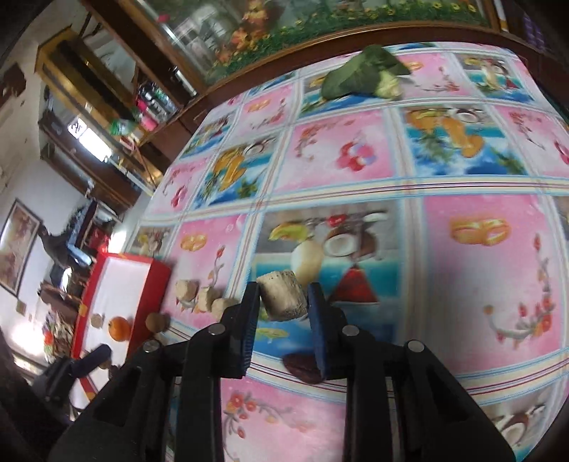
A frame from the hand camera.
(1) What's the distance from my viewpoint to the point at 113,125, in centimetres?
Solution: 128 cm
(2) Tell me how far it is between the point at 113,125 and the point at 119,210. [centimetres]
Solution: 258 cm
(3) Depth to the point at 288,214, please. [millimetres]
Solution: 203 mm
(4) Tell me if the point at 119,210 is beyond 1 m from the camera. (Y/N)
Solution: Y
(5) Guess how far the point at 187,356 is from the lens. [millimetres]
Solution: 61 mm
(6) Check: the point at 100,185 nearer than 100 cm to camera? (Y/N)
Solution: N
